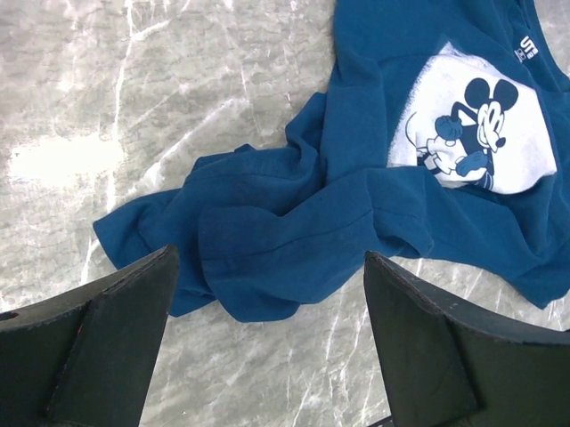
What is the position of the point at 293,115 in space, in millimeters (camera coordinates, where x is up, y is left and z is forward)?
(82, -8, 284)

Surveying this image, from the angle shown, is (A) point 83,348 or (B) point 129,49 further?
(B) point 129,49

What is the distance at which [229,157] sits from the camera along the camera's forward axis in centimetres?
22.4

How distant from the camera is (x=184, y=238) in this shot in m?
0.228

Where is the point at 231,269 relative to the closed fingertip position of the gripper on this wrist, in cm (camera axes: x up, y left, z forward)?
(-1.7, 2.8, 7.6)

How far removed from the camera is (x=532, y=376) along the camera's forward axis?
50mm

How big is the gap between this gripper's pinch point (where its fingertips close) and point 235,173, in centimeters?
8.5

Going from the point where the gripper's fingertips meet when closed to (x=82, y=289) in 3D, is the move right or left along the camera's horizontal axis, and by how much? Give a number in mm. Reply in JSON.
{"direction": "left", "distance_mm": 50}

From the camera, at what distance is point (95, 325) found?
3.37 inches

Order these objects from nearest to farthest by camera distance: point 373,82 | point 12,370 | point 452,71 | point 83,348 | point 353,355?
point 12,370
point 83,348
point 373,82
point 452,71
point 353,355

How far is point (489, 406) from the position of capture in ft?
0.203

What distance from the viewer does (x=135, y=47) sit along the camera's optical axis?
0.780ft

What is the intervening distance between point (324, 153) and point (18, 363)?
216mm

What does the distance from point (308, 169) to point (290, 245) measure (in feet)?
0.170

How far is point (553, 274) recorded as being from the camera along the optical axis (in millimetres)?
375

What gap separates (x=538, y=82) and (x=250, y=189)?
0.377 meters

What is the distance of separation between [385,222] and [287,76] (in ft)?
0.459

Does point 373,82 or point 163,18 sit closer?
point 163,18

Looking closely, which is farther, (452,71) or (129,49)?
(452,71)

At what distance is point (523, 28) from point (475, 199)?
199mm

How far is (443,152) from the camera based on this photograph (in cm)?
30.3

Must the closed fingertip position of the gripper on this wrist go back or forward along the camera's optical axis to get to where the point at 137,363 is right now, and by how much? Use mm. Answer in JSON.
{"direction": "back", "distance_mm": 39}

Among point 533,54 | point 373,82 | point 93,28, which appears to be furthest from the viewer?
point 533,54

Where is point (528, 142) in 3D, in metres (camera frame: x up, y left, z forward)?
(0.070, -0.233, 0.328)

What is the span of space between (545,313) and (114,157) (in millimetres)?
503

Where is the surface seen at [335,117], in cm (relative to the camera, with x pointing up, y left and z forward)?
(7.3, -3.8, 25.9)

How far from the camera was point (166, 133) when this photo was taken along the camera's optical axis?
248 mm
